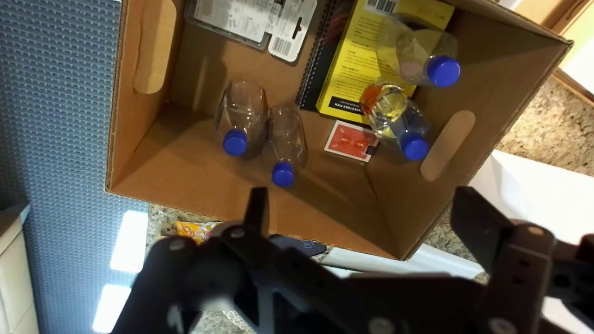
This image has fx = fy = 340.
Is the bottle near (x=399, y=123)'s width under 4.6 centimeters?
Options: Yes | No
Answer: No
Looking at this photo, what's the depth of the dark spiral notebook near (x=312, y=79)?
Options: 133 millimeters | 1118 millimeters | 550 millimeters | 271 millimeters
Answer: 550 millimeters
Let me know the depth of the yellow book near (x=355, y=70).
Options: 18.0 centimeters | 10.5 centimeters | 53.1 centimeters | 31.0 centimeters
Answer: 53.1 centimeters
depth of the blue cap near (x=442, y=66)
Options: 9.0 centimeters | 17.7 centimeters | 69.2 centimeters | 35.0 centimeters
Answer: 35.0 centimeters
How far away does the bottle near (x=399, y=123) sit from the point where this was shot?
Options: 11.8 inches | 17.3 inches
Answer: 17.3 inches
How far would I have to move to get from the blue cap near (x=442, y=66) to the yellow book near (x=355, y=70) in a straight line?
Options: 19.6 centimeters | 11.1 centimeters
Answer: 19.6 centimeters
